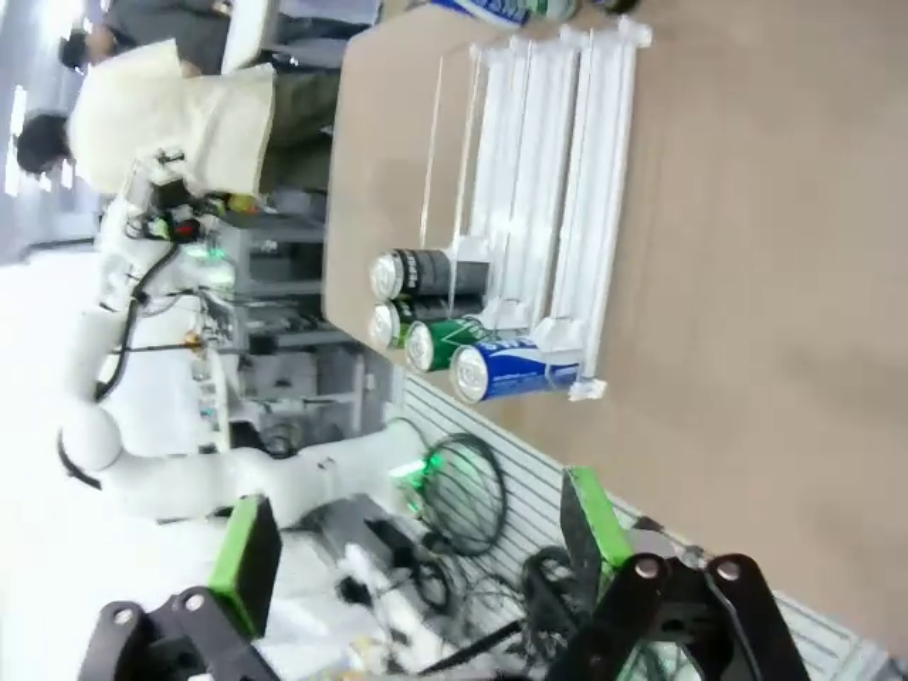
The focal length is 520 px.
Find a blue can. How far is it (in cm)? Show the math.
Pixel: (493, 369)
Edge pixels: (510, 341), (518, 394)
Size in the image = √((518 - 510)² + (394 - 341)²) = 54 px
True size ≈ 4.9 cm
Distance from the camera = focal length · true size / size in the image = 520 · 4.9 / 54 = 47.2 cm
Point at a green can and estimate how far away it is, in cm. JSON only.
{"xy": [433, 344], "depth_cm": 50.0}
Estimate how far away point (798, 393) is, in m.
0.35
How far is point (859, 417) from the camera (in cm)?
30.4
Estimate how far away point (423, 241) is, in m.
0.74
